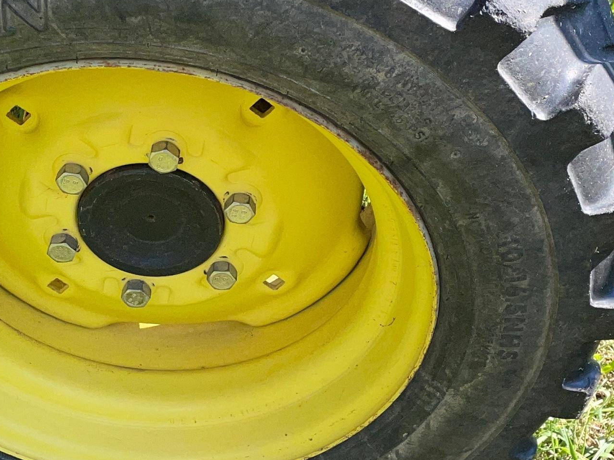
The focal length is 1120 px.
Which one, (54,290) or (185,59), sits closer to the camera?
(185,59)

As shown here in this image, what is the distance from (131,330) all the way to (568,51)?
102 cm

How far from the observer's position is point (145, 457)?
2.02m

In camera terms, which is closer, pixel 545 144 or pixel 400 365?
pixel 545 144

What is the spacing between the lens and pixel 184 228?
1930mm

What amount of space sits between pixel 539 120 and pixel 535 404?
0.53 m

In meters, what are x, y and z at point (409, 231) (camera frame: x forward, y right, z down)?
(1.76, 0.16, 0.00)

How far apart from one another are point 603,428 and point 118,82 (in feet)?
4.64

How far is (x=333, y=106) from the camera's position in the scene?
1.55 meters

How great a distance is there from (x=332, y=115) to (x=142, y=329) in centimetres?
78

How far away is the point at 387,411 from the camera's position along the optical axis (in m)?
1.92

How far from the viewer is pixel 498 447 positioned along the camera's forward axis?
1915 millimetres

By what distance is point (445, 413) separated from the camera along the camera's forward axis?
73.6 inches

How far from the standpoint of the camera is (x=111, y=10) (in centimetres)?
145

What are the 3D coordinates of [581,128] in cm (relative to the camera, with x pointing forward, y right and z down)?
(157, 37, -14)

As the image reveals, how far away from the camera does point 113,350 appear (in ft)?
6.96

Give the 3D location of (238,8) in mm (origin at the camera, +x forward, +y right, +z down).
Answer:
(1441, -88, -285)

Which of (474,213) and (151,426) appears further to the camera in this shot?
(151,426)

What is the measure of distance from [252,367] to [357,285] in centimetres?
25

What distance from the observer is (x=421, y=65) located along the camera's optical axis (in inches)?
58.7

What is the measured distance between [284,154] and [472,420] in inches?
21.0
